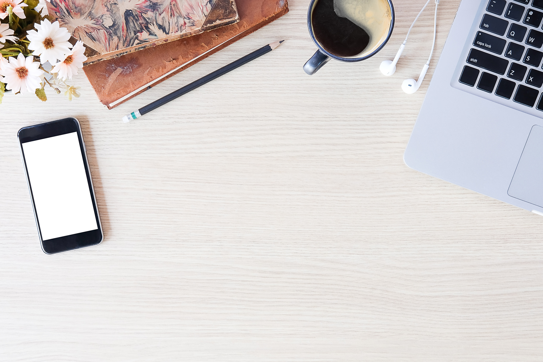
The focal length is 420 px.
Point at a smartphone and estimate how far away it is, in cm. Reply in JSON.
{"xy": [60, 185], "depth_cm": 44.9}
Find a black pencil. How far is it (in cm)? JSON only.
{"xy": [201, 81], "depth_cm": 44.0}
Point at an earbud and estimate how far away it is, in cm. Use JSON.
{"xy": [391, 64], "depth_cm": 42.5}
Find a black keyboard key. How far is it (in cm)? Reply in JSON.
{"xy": [487, 61], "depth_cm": 40.0}
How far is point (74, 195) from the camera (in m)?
0.449
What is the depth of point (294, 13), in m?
0.437
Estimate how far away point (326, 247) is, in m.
0.456
